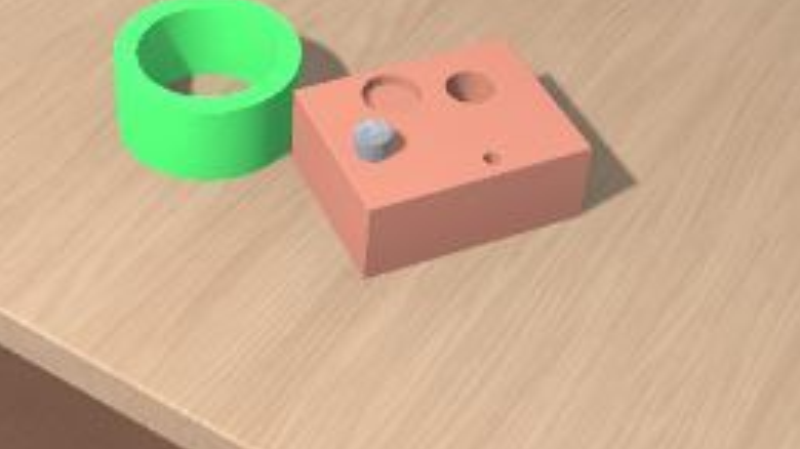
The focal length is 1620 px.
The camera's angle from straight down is 45 deg.
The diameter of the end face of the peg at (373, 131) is 2 centimetres.
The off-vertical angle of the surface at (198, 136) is 0 deg.
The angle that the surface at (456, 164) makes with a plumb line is 90 deg.
